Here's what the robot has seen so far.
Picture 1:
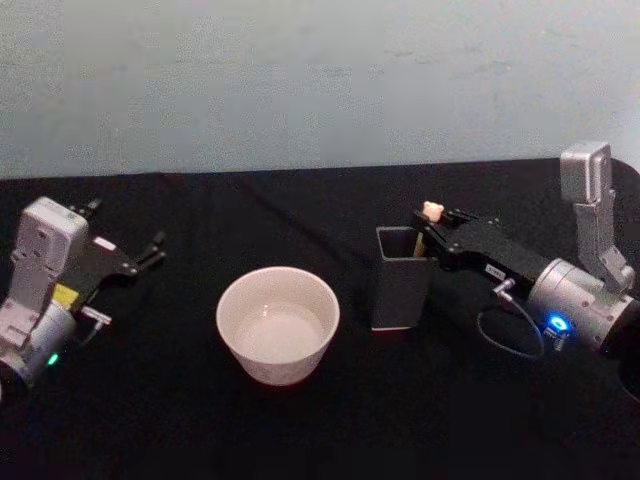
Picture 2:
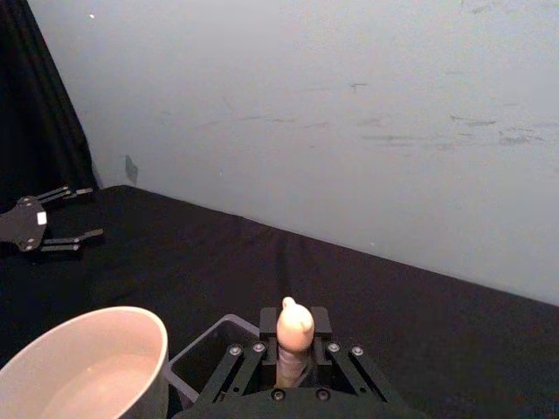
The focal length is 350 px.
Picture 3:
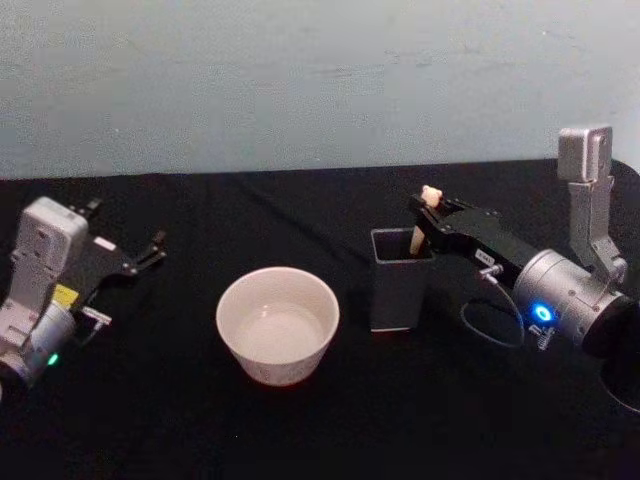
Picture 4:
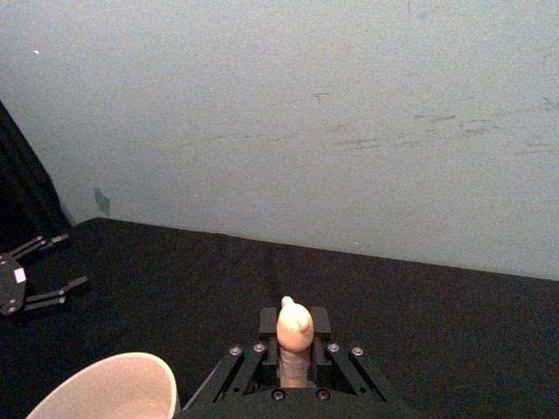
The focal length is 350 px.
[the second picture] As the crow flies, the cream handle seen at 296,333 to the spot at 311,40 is 0.35 m.
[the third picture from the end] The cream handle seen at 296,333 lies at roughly 0.14 m from the camera.
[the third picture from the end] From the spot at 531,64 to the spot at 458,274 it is 0.23 m.
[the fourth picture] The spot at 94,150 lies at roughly 0.70 m from the camera.
